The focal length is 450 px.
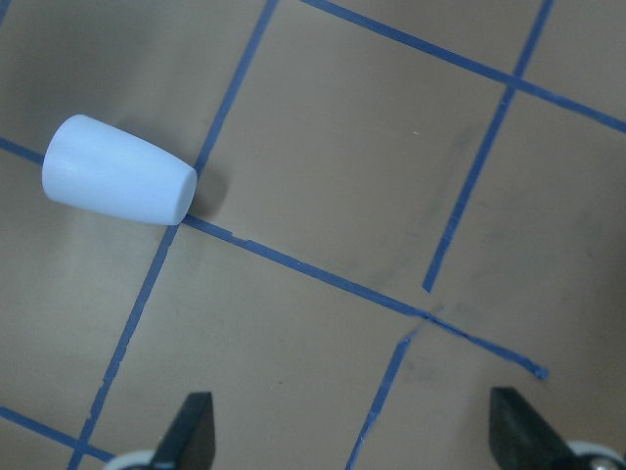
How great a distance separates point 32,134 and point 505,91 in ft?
1.476

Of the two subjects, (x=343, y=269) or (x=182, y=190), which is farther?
(x=343, y=269)

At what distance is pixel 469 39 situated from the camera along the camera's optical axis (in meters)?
0.425

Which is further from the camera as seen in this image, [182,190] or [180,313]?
[180,313]

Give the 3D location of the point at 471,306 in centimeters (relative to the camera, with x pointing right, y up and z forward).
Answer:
(14.7, -6.5, 42.3)

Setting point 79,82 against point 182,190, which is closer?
point 182,190

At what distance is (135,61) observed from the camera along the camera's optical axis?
1.414ft

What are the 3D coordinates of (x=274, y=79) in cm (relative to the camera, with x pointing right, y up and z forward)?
(-3.8, 14.8, 42.8)

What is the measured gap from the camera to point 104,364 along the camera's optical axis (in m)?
0.429

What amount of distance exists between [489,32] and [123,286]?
419mm

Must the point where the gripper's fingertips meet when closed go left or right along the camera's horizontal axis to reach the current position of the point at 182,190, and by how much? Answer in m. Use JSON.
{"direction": "left", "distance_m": 0.123}

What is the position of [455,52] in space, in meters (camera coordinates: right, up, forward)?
(0.132, 0.173, 0.425)

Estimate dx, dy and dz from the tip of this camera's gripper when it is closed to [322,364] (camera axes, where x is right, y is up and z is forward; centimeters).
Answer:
(-0.5, -6.2, 26.5)

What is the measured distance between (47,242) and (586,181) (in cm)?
51.1

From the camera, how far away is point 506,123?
1.389 ft

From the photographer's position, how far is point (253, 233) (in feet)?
1.404

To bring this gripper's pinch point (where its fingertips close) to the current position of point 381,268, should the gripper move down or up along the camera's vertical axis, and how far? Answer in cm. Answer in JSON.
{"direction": "up", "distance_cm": 2.8}

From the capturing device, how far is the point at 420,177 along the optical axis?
0.425 meters

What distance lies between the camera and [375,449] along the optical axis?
1.392 ft

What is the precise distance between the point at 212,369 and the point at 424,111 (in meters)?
0.313

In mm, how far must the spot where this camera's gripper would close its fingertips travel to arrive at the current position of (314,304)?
266

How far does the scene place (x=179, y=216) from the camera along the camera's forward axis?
398 mm

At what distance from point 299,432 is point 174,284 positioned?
182 millimetres

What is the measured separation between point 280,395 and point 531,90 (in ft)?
1.212

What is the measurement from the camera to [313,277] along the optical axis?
0.426 meters
